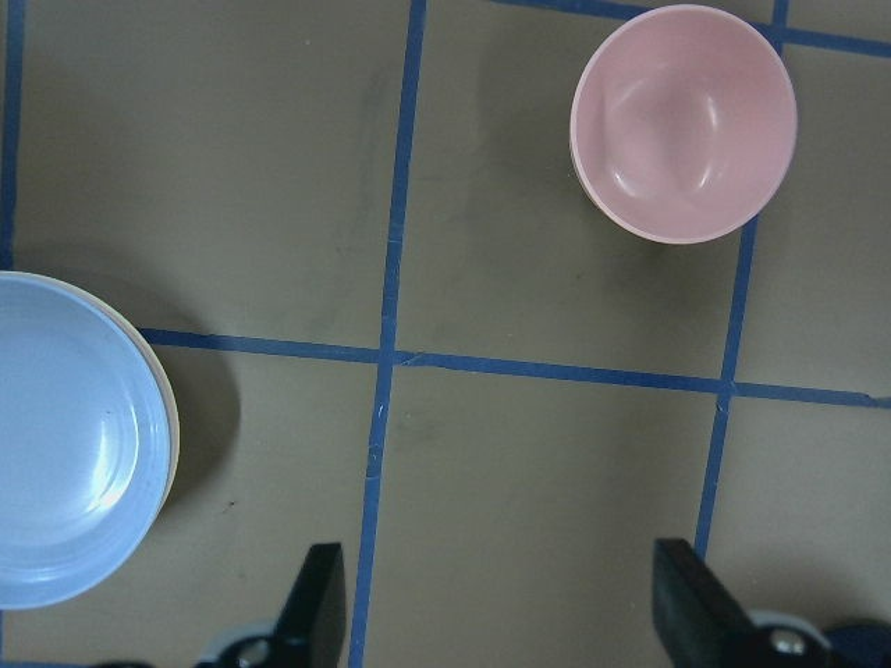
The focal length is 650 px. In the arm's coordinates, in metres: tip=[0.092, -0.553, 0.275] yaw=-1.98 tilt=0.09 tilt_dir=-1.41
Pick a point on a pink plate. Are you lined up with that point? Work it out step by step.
Pink plate: at (685, 121)
Going straight down, the gripper lands at: (438, 400)
Offset right in the image ≈ 0.162 m
Offset up in the image ≈ 0.178 m
Image right, in the arm's axes = (cos(yaw), sin(yaw)) = (cos(-1.98), sin(-1.98)) = (-0.398, -0.917)
Image up, in the arm's axes = (-sin(yaw), cos(yaw)) = (0.917, -0.398)
Move = offset right · image right + offset up · image up = 0.162 · (-0.398, -0.917) + 0.178 · (0.917, -0.398) = (0.099, -0.219) m
New position = tip + move = (0.092, -0.553) + (0.099, -0.219) = (0.191, -0.772) m
Length of the move = √(0.099² + (-0.219)²) = 0.240 m
Lined up (within 0.02 m)? 0.240 ≥ 0.02, so no
